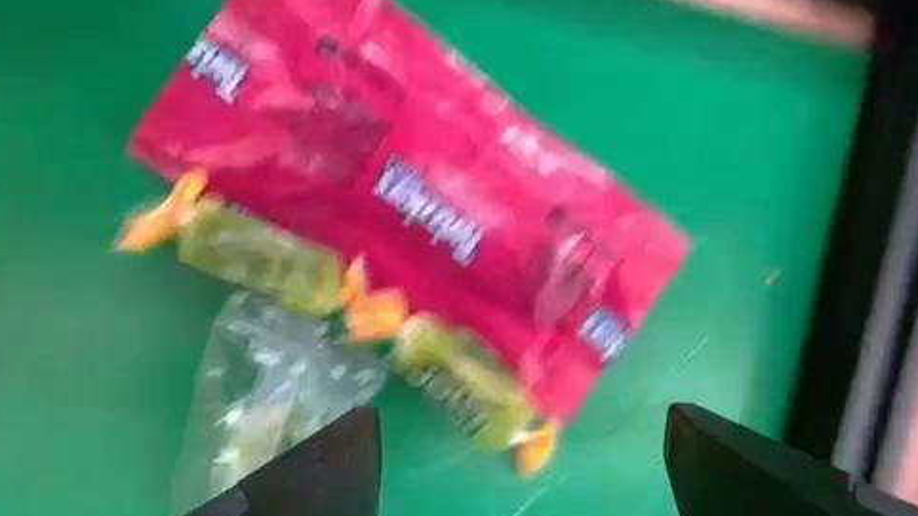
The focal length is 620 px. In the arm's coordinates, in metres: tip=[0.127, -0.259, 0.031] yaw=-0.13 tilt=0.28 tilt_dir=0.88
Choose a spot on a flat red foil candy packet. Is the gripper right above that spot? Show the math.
Flat red foil candy packet: at (408, 191)
Going straight down, the gripper lands at: (505, 394)
Offset right in the image ~ -0.021 m
Offset up in the image ~ 0.044 m
Image right, in the arm's axes = (cos(yaw), sin(yaw)) = (cos(-0.13), sin(-0.13)) = (0.992, -0.130)
Image up, in the arm's axes = (-sin(yaw), cos(yaw)) = (0.130, 0.992)
Move = offset right * image right + offset up * image up = -0.021 * (0.992, -0.130) + 0.044 * (0.130, 0.992) = (-0.015, 0.046) m
Target = tip + move = (0.127, -0.259) + (-0.015, 0.046) = (0.112, -0.213) m
Distance to move = sqrt((-0.015)**2 + 0.046**2) = 0.048 m
Lined up (within 0.02 m)? 0.048 >= 0.02, so no
